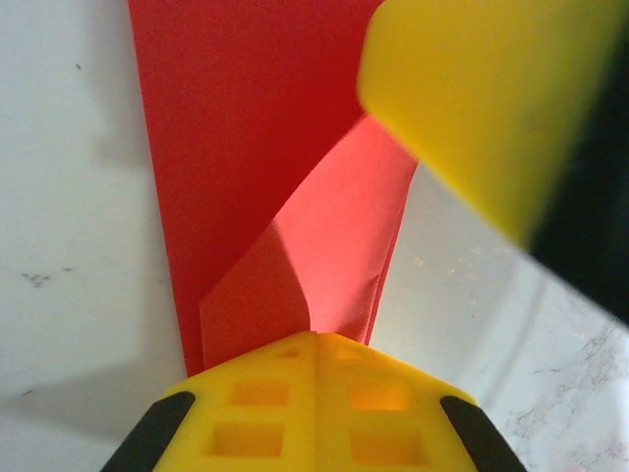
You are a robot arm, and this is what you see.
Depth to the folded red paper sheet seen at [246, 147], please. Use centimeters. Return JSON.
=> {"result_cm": 7.7}
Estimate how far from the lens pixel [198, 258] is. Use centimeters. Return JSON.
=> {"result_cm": 7.5}
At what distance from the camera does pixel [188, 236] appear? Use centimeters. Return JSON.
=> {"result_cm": 7.3}
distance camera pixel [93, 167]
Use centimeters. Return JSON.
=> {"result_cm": 6.3}
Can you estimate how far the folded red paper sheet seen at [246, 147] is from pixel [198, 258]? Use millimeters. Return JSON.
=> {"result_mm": 24}
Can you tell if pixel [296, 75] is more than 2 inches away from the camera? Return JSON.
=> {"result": true}
